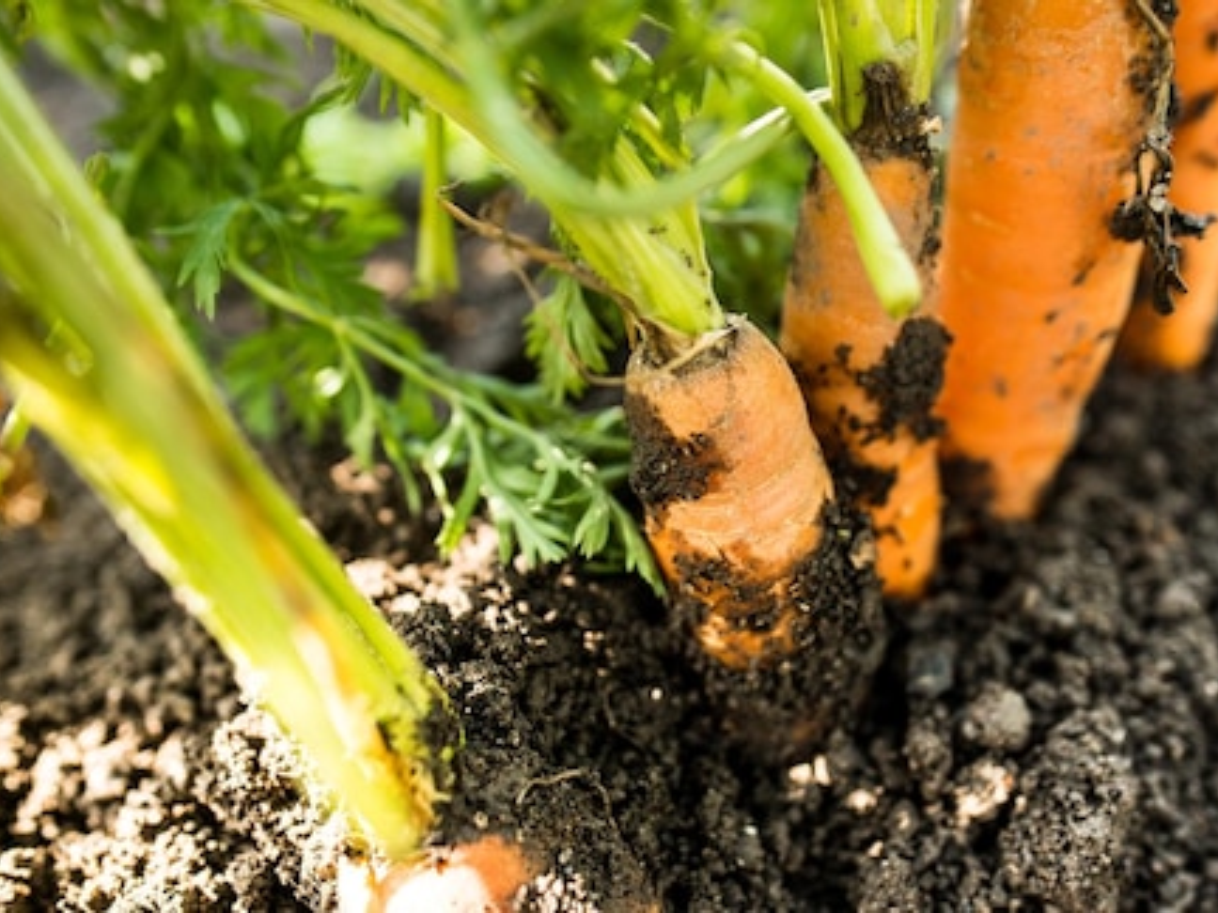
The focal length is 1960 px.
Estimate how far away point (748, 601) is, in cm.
32.1
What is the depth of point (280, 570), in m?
0.260
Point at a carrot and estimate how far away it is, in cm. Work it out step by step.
Position in the image: (869, 342)
Edge pixels: (869, 71), (892, 595)
Span in the image = √((892 - 869)² + (595 - 71)²) = 525 px
Actual span ≈ 8.9 cm
Depth = focal length · actual span / span in the image = 1960 · 8.9 / 525 = 33.2 cm
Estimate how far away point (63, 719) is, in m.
0.349
